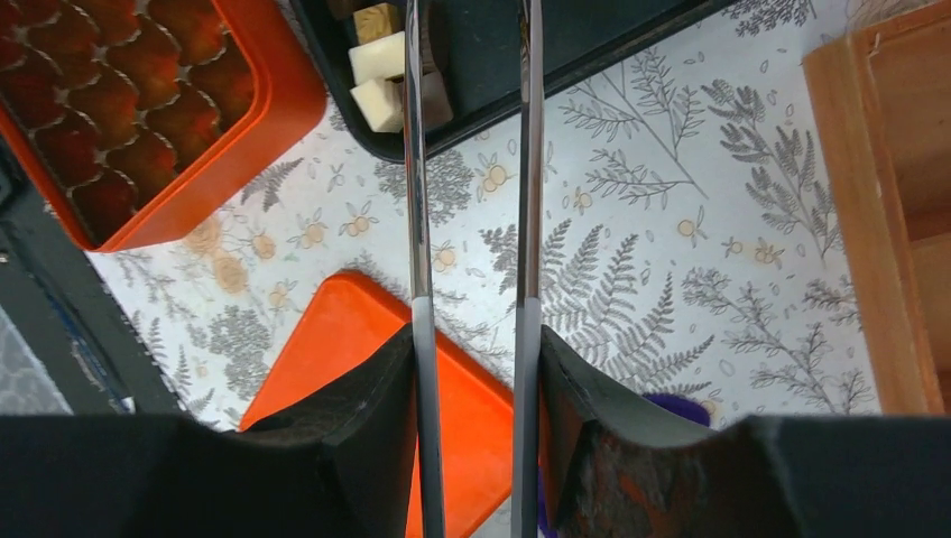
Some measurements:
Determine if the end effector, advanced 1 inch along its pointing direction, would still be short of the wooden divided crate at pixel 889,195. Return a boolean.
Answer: True
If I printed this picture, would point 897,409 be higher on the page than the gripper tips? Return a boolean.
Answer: False
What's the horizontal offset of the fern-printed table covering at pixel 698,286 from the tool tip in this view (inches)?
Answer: right by 4.8
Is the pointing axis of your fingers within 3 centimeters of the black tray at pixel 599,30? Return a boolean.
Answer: False
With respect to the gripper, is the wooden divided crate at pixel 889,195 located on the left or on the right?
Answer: right
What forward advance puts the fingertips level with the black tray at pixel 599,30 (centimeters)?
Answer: 17.6
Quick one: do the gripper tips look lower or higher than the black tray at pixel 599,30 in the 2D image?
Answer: Lower
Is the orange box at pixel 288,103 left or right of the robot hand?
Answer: left
